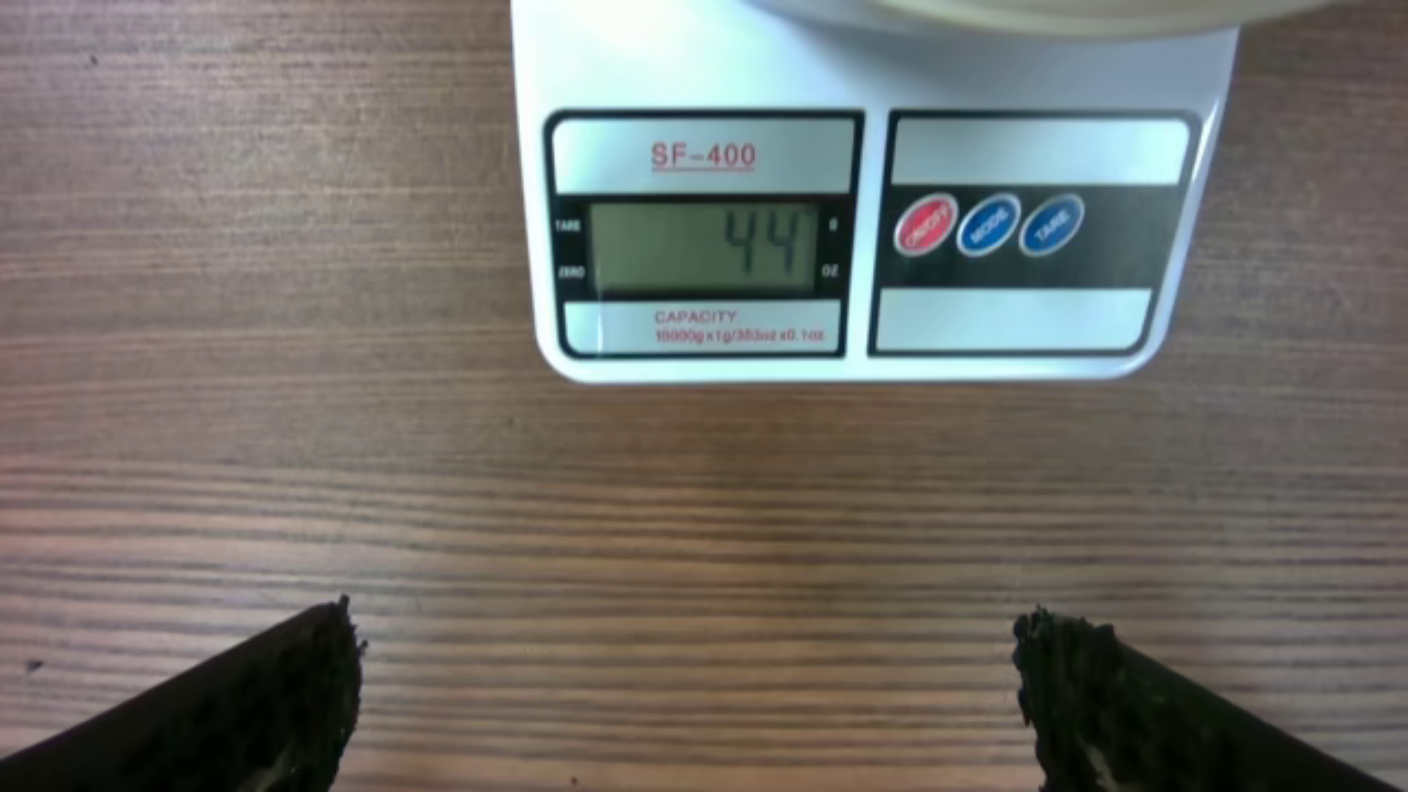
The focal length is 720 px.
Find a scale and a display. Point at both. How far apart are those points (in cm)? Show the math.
Scale: pixel (843, 205), depth ≈ 15.8 cm
Display: pixel (687, 249), depth ≈ 16.1 cm
Gap across the image ≈ 3.6 cm
Depth gap = 16.1 - 15.8 = 0.3 cm
Straight-line distance = √(gap across the image² + depth gap²) = √(3.6² + 0.3²) = 3.6 cm
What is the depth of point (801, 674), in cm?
21.5
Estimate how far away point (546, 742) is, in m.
0.220
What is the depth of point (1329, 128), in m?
0.174
